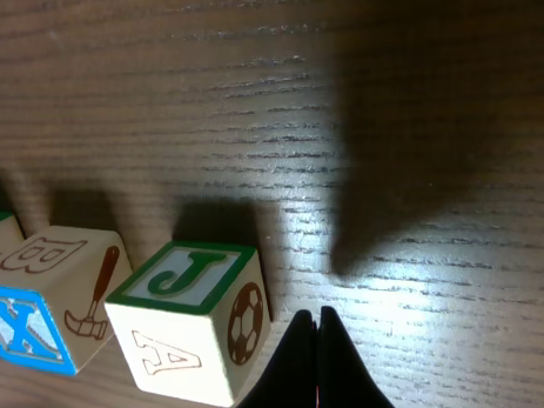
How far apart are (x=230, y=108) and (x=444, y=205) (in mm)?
56

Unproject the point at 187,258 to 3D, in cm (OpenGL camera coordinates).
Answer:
(-2.3, -1.5, -10.8)

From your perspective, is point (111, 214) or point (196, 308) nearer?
point (196, 308)

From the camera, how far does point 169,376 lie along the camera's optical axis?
0.099m

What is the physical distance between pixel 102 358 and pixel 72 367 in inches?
2.14

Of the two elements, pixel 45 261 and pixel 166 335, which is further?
pixel 45 261

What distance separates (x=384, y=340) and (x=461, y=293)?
0.027 metres

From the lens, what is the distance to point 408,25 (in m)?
0.072

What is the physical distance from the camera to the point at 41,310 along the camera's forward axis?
10.5 centimetres

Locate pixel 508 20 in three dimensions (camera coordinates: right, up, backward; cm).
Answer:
(4.4, 3.4, -6.6)

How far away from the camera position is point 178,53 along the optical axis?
92 mm

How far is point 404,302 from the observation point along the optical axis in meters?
0.101

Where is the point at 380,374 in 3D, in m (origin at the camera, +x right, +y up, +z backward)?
(0.034, -0.053, -0.116)

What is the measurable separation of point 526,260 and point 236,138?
0.076 meters

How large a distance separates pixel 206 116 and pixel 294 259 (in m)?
0.045

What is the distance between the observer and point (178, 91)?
9.6 centimetres

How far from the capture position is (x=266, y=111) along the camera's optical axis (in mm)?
91

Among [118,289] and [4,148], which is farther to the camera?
[4,148]

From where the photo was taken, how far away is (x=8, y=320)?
111 millimetres

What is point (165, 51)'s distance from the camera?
9.3 centimetres

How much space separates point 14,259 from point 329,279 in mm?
91
